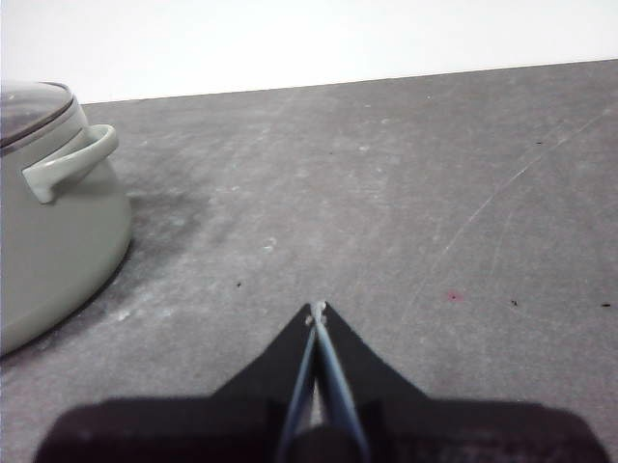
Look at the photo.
- depth of the spot at (593, 203): 0.359 m
- depth diff the spot at (512, 128) - the spot at (578, 374): 0.266 m
- front-most of the spot at (285, 121), the spot at (437, 337): The spot at (437, 337)
- range to the spot at (8, 184): 0.261 m
- the spot at (81, 70) depth value: 0.856 m
- 3D distance between the spot at (578, 374) and the spot at (437, 337): 0.075 m
